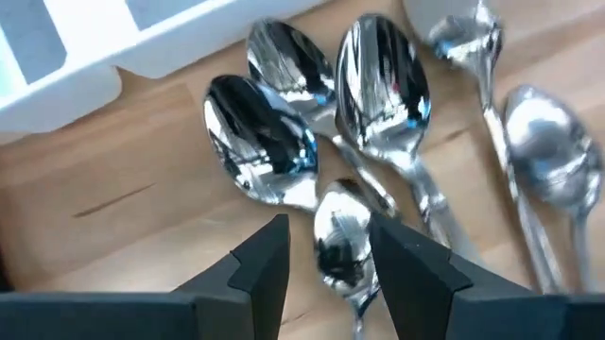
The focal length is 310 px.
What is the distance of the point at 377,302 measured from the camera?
14.6 centimetres

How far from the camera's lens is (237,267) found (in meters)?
0.065

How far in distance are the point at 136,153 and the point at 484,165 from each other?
16.9 cm

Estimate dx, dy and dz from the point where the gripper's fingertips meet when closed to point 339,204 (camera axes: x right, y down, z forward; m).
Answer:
(0.005, -0.005, 0.026)

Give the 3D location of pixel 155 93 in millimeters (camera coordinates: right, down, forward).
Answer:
(-72, -39, 148)

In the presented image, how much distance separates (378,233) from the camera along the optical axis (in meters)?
0.096

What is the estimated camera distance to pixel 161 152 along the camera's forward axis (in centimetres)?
14.7

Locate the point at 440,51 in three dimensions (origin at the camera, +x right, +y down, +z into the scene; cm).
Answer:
(6.4, -5.7, 14.3)

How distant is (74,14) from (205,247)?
0.121m

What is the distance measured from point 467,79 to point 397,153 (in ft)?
0.182

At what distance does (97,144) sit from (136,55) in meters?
0.053

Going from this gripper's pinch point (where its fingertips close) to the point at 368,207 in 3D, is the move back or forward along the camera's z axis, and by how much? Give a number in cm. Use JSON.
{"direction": "forward", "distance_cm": 2.7}

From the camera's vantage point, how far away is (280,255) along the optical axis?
0.259 ft

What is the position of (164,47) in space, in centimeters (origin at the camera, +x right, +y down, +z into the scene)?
(-5.8, -5.2, 12.6)

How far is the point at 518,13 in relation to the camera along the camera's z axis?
0.496ft

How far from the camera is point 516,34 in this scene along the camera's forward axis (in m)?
0.151

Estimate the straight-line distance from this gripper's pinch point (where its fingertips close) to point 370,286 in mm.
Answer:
43

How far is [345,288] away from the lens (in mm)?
133

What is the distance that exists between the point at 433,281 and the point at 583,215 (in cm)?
13.6

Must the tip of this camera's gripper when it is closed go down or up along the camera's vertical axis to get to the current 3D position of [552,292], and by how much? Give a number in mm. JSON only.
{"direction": "down", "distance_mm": 39}

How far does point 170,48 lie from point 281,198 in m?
0.079

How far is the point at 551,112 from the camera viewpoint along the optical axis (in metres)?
0.146
